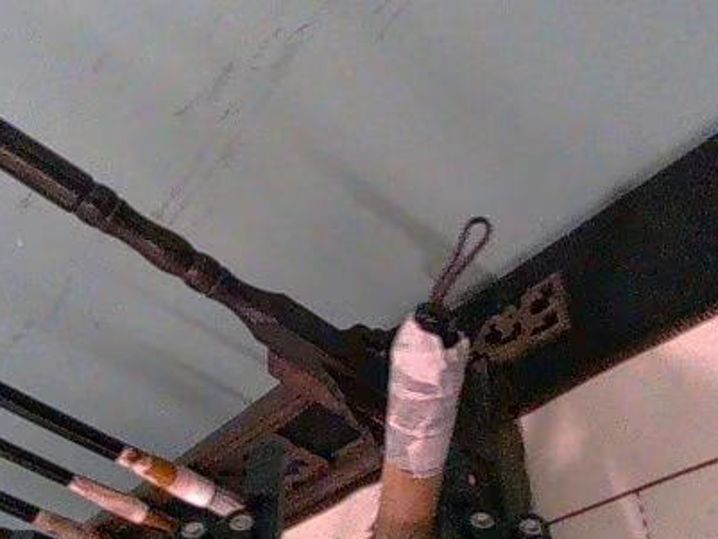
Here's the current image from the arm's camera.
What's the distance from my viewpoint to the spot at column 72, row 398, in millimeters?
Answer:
507 millimeters
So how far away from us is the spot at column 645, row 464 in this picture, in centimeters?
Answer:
26.0 centimeters
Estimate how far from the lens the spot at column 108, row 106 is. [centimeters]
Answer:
33.3 centimeters
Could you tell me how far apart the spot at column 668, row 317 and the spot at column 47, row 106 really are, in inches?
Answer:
11.7 inches
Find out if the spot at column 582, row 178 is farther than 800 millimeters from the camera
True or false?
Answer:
False
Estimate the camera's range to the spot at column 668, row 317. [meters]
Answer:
0.290 meters
